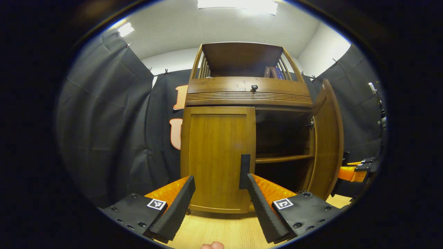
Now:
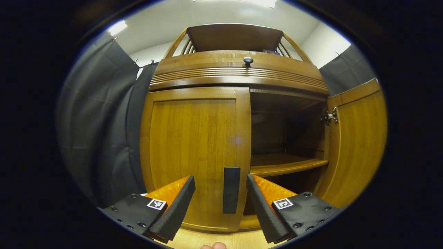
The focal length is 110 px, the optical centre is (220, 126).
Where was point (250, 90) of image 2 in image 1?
[255, 108]
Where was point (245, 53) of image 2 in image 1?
[252, 79]
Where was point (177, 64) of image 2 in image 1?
[205, 86]
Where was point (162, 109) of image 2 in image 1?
[198, 120]
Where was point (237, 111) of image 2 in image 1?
[248, 123]
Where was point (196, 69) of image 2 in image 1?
[219, 93]
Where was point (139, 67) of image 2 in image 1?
[154, 76]
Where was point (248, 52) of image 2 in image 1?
[254, 78]
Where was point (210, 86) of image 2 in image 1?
[230, 106]
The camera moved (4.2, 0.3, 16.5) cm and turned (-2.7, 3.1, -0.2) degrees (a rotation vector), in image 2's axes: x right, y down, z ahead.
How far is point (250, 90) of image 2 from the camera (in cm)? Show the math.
In image 1: (255, 108)
Lens distortion: too large to triangulate
Depth ≈ 25.7 cm
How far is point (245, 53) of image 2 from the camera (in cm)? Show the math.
In image 1: (252, 79)
Lens distortion: too large to triangulate
Depth ≈ 27.1 cm
